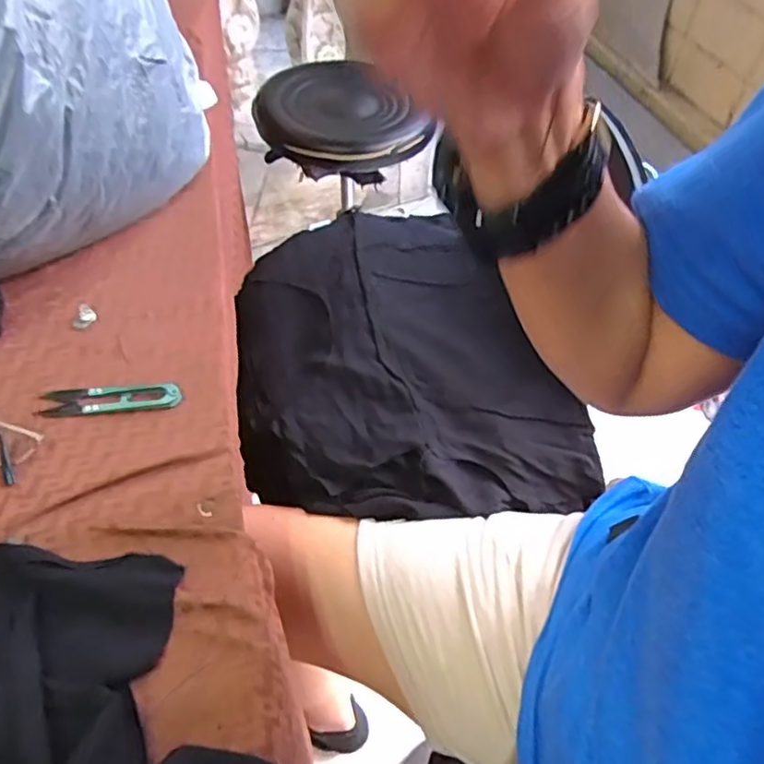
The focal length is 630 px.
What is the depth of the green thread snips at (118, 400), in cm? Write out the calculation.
Endpoints: (39, 410), (182, 401)
Real size ≈ 10.9 cm
Size in the image = √((182 − 39)² + (410 − 401)²) = 143 px
Depth = focal length × real size / size in the image = 630 × 10.9 / 143 = 48.0 cm
